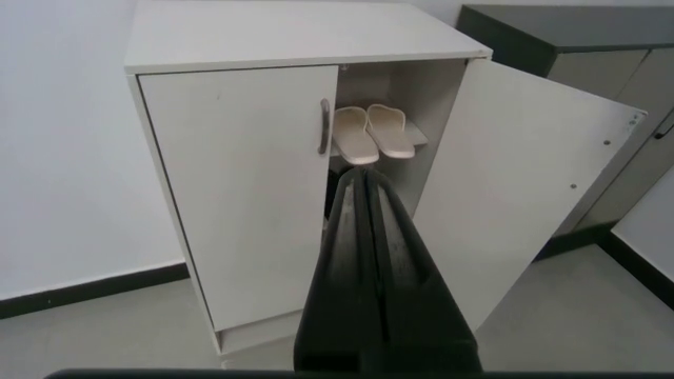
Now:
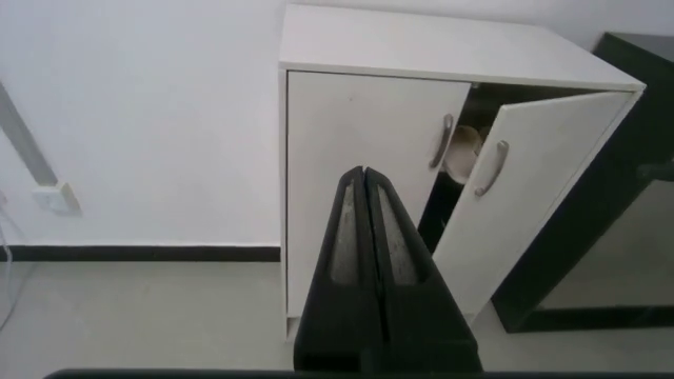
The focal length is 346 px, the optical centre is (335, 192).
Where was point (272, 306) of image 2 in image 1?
[202, 323]
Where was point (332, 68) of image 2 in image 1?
[187, 67]
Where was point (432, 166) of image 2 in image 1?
[321, 152]
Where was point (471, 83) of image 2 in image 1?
[338, 65]
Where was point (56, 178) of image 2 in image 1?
out of view
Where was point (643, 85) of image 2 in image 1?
[491, 51]
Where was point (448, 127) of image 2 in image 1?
[326, 112]
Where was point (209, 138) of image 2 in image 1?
[88, 160]
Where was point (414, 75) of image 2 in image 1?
[277, 64]
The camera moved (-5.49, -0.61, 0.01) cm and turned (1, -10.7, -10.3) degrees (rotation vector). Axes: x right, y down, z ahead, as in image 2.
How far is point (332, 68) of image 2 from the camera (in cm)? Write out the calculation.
Match in image 1: (187, 67)
Lens distortion: small
Corrected for the turn = (187, 67) rotated by (-1, 10.7, 10.3) degrees = (281, 63)
Parallax in x = 281 - 332 = -51 px
Pixels from centre = 281 - 335 = -54 px
Depth = (focal length × move right - pixels from centre × move ahead) / parallax = (346 × (-5.49) - (-54) × 0.01) / (-51) = (-1899.54 - (-0.54)) / (-51) = -1899 / (-51) = 37.2 cm
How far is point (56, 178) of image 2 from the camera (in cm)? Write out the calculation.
Match in image 1: out of view, so can't triangulate
Depth by eye ≈ 74.4 cm
